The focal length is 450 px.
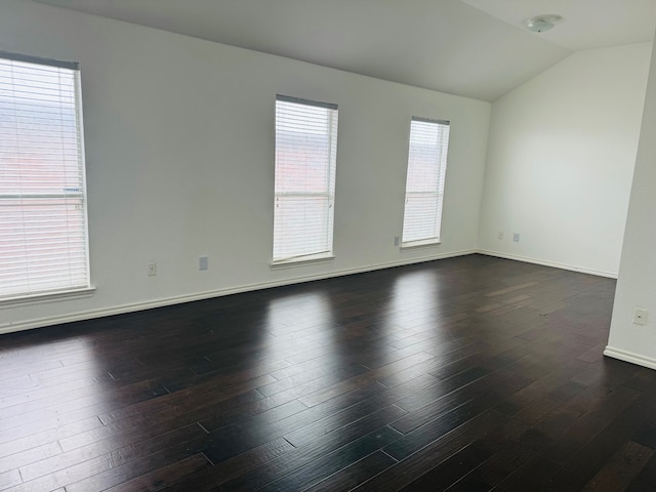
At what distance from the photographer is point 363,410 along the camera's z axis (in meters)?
2.32

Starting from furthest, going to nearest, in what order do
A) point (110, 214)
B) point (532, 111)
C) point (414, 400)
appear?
1. point (532, 111)
2. point (110, 214)
3. point (414, 400)

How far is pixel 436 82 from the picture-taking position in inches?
215

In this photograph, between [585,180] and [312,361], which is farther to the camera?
[585,180]

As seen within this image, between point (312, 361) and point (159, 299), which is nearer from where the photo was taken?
point (312, 361)

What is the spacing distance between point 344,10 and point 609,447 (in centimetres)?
352

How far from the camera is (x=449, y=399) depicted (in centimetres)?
247

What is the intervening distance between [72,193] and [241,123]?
1.51m

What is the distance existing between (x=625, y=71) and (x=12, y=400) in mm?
6585

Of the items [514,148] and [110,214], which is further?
[514,148]

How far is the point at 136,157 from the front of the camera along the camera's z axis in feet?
11.5

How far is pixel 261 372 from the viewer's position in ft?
8.83

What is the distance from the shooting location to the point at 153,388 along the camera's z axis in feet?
8.07

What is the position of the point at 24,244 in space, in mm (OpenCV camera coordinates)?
(-2144, -11, 3150)

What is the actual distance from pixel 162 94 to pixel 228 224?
122 centimetres

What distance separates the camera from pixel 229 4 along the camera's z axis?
10.9 feet

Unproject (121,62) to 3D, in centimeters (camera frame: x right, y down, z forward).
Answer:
(-153, -137, 332)

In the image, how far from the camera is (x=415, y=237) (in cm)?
605

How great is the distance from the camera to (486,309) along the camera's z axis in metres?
4.12

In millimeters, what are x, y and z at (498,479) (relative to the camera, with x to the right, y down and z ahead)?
(704, 961, 1841)

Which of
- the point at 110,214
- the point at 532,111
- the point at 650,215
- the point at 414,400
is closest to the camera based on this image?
the point at 414,400

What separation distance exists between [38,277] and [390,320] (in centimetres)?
269

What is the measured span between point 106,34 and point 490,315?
378 cm
